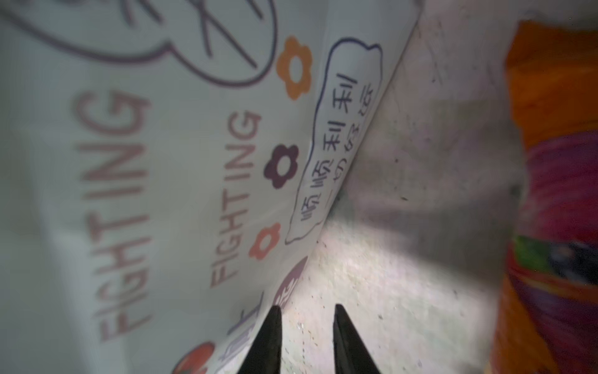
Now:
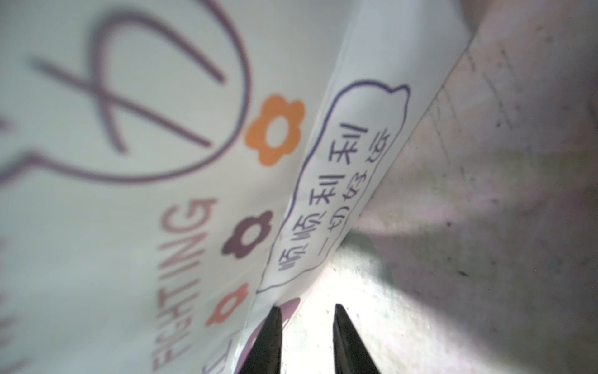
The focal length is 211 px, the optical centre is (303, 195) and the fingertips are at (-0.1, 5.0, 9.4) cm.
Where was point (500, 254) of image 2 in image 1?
[429, 180]
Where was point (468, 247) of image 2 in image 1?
[408, 177]
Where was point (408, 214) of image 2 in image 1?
[369, 156]
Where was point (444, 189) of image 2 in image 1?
[395, 133]
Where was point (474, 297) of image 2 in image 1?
[411, 216]
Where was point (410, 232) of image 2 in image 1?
[369, 170]
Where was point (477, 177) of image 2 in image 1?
[417, 121]
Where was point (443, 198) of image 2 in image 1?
[394, 140]
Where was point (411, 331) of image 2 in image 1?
[366, 251]
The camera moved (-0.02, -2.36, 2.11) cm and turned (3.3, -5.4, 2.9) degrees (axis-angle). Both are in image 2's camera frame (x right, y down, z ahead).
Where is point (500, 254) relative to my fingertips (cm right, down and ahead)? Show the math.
Match in image 1: (429, 180)
Lens distortion: small, but non-square pixels can throw off triangulation
Depth by eye ≈ 7.4 cm
Right of the camera ≈ 6.9 cm
Down from the camera ≈ 1.9 cm
Offset = (right, down, depth) − fingertips = (6.9, 1.9, 7.4) − (-0.1, 5.0, 9.4) = (7.0, -3.1, -2.0) cm
Would the fingertips close on that exact spot? no
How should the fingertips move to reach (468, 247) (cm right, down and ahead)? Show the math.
Match in image 1: (408, 177)
Lens distortion: small, but non-square pixels can throw off triangulation
Depth by eye ≈ 8.0 cm
Right of the camera ≈ 6.2 cm
Down from the camera ≈ 1.8 cm
Offset = (right, down, depth) − fingertips = (6.2, 1.8, 8.0) − (-0.1, 5.0, 9.4) = (6.3, -3.2, -1.4) cm
Would the fingertips close on that exact spot? no
